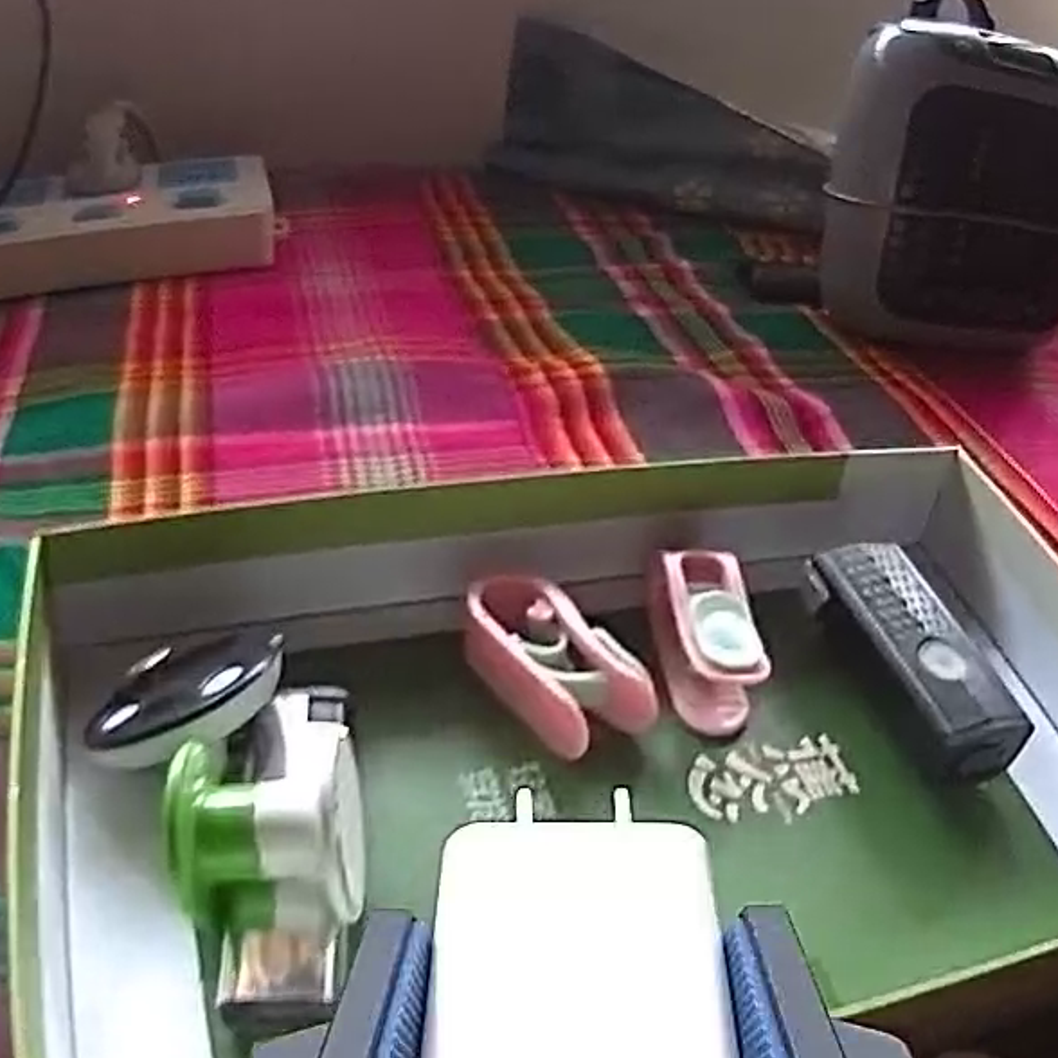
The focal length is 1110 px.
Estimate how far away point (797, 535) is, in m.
0.295
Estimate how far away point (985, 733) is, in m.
0.233
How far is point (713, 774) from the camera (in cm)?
24.4
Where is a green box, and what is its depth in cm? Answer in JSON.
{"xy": [945, 913], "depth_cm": 22.4}
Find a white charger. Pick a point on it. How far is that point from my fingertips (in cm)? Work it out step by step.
Where the fingertips would meet: at (565, 944), depth ≈ 13.1 cm
White charger: at (574, 1044), depth ≈ 10.3 cm
Forward = object depth - fingertip depth = 10.3 - 13.1 = -2.8 cm
Right of the fingertips ≈ 0.1 cm
Down from the fingertips ≈ 0.3 cm
Total distance = √(forward² + right² + down²) = √((-2.8)² + 0.1² + 0.3²) = 2.8 cm
